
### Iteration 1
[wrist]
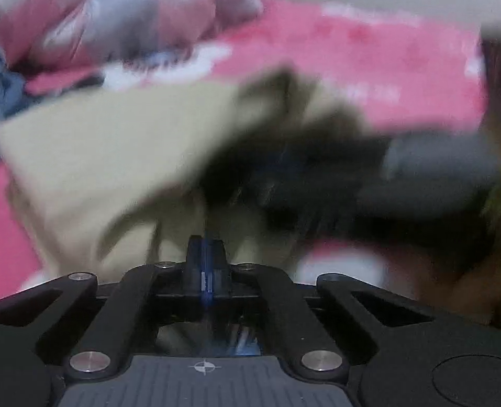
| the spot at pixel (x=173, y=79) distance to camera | 20.4 inches |
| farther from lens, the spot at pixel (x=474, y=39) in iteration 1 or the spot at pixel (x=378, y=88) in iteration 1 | the spot at pixel (x=474, y=39) in iteration 1 |
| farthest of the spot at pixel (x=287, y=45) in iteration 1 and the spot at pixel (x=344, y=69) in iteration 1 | the spot at pixel (x=287, y=45) in iteration 1 |

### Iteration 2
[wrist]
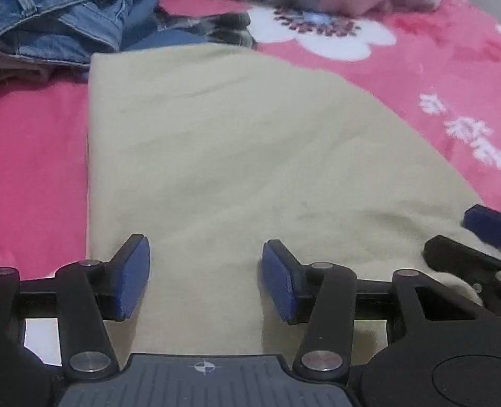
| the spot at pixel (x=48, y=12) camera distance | 12.0 inches |
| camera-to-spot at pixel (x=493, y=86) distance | 18.0 inches |
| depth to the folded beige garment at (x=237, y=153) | 7.8 inches |
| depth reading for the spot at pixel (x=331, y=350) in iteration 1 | 2.7 inches |
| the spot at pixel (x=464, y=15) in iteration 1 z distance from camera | 51.6 inches |
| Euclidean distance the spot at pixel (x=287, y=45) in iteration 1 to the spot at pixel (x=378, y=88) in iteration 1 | 9.6 inches |
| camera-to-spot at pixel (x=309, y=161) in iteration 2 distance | 8.0 inches |
